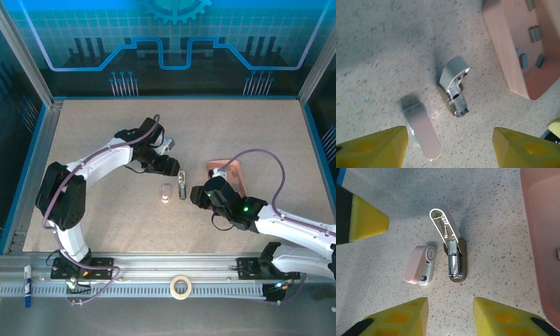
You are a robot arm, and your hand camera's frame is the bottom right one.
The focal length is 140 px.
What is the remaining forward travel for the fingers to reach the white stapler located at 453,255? 0.110 metres.
